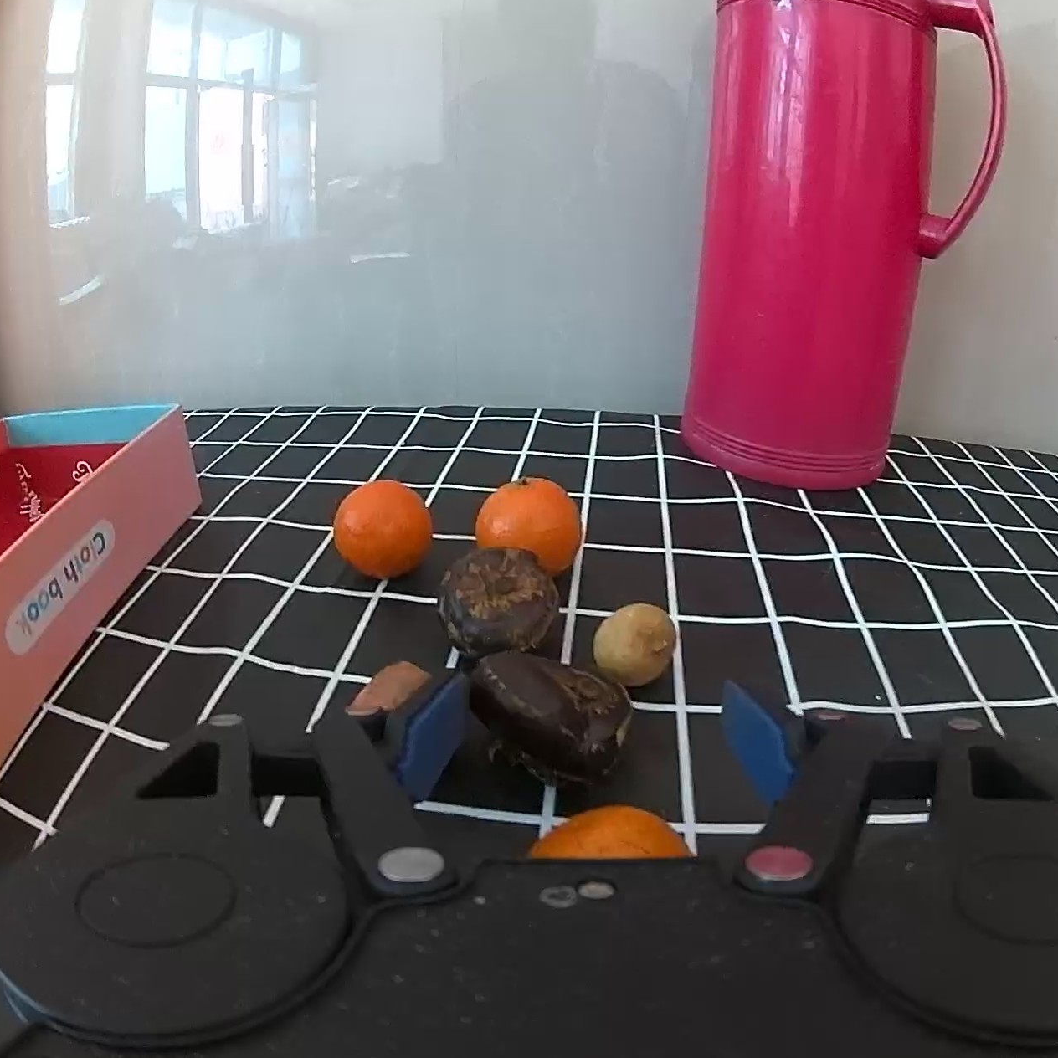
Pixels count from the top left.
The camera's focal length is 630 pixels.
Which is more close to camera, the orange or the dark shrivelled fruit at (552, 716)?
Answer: Pretty sure it's the orange.
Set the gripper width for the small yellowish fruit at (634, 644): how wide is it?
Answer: About 26 mm.
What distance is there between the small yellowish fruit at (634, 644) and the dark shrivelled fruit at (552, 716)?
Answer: The distance is about 46 mm.
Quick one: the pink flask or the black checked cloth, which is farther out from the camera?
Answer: The pink flask is deeper.
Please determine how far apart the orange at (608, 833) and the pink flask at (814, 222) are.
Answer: Around 289 mm.
